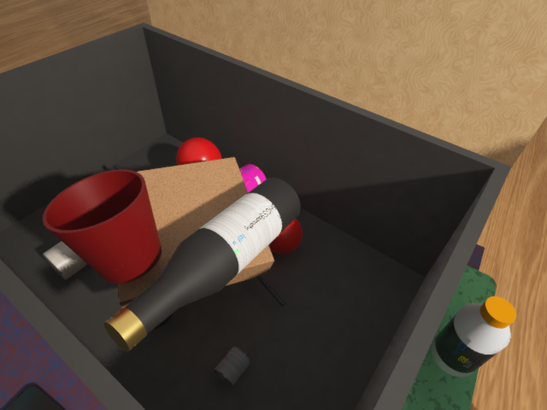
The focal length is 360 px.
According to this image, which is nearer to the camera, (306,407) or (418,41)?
(306,407)

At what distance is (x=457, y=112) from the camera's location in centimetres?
72.6

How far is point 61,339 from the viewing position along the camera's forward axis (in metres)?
0.242

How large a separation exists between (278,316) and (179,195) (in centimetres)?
21.0

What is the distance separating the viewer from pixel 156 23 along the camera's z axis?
1020 mm

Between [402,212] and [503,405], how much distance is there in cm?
92.6

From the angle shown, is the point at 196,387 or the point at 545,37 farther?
the point at 545,37

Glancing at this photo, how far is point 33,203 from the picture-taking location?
59.6 cm

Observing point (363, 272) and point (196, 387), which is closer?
point (196, 387)

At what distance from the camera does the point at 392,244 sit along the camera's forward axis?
1.776ft

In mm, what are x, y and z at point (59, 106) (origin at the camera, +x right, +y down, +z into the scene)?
(-332, -153, 555)

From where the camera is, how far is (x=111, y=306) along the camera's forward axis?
0.492 meters

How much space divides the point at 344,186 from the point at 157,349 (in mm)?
338

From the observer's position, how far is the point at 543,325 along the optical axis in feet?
3.969

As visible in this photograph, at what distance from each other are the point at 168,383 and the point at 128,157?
0.445m

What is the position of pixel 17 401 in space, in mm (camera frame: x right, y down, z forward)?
(-290, 222, 406)

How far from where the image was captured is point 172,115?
2.331ft
